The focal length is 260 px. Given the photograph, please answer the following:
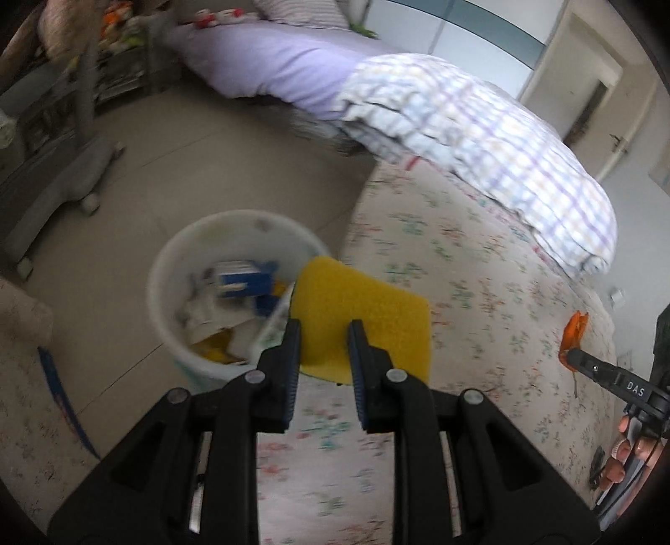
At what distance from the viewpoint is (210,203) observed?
0.657m

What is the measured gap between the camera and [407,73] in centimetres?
38.6

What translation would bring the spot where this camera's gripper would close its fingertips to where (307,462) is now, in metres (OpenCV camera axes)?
(-0.013, 0.113, 0.020)

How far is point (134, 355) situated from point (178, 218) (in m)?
0.372

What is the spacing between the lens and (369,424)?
0.062m

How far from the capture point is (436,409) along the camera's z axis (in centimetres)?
6.3

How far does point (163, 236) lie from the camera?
0.565 m

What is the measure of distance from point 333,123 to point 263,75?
1.057 feet

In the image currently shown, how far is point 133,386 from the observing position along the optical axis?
36.7 centimetres

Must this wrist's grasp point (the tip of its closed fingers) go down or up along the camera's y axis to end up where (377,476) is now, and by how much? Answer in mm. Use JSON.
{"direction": "down", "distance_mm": 137}

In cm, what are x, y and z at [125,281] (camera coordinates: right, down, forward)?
(-47.1, 4.0, 47.5)

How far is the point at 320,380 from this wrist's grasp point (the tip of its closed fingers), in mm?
83

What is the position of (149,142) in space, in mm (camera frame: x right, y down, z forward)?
(-680, -472, 747)

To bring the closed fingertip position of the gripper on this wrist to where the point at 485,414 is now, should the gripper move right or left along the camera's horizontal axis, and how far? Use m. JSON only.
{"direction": "right", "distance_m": 0.045}

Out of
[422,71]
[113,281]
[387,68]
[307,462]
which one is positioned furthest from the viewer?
[113,281]

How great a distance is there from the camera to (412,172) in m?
0.383

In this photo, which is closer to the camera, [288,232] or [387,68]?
[288,232]

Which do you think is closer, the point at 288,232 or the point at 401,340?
the point at 401,340

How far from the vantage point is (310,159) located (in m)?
0.869

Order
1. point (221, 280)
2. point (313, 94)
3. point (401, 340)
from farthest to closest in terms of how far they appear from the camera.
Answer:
point (313, 94) → point (221, 280) → point (401, 340)

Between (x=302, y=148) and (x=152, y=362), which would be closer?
(x=152, y=362)

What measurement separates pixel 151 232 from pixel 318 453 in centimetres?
64.3

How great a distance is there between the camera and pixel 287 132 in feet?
3.068

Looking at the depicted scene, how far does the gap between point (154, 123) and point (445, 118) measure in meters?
1.113

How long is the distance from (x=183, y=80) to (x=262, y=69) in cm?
99.7

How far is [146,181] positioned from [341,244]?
646mm

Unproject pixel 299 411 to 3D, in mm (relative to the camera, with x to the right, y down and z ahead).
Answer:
(-20, 113, 174)
